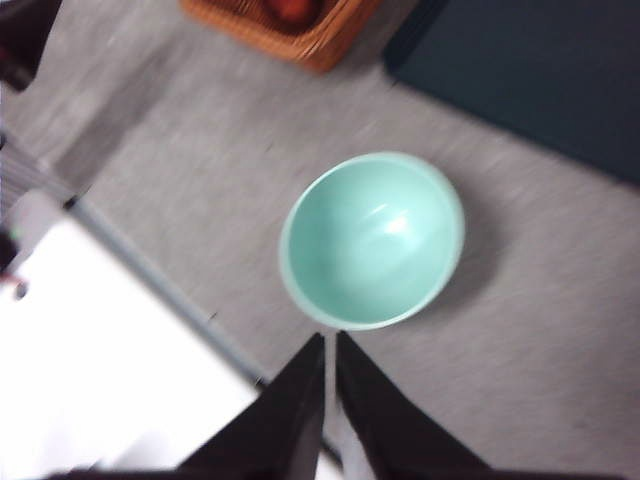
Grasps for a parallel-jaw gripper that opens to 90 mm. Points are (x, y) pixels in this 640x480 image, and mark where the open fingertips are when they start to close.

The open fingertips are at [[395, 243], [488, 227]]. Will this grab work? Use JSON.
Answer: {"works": true}

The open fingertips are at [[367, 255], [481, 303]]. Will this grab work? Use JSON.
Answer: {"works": true}

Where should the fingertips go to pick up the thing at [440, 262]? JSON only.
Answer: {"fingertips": [[360, 262], [453, 306]]}

